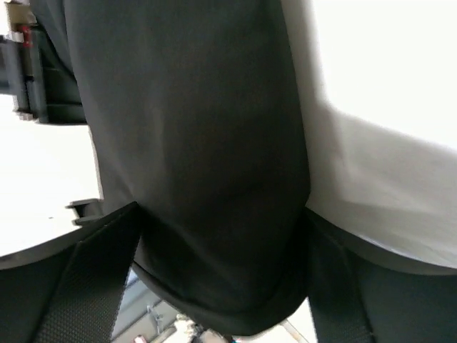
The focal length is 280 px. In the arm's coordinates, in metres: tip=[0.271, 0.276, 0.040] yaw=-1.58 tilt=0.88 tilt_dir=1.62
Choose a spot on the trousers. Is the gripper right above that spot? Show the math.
Trousers: pixel (193, 128)
Spot straight below the gripper: (216, 206)
Offset right in the image ≈ -0.004 m
Offset up in the image ≈ 0.059 m
Image right, in the arm's axes = (cos(yaw), sin(yaw)) = (cos(-1.58), sin(-1.58)) = (-0.009, -1.000)
Image up, in the arm's axes = (-sin(yaw), cos(yaw)) = (1.000, -0.009)
Move = offset right · image right + offset up · image up = -0.004 · (-0.009, -1.000) + 0.059 · (1.000, -0.009) = (0.059, 0.003) m
New position = tip + move = (0.271, 0.276) + (0.059, 0.003) = (0.330, 0.279) m
Distance to move = √(0.059² + 0.003²) = 0.059 m
Lined up (within 0.02 m)? 0.059 ≥ 0.02, so no
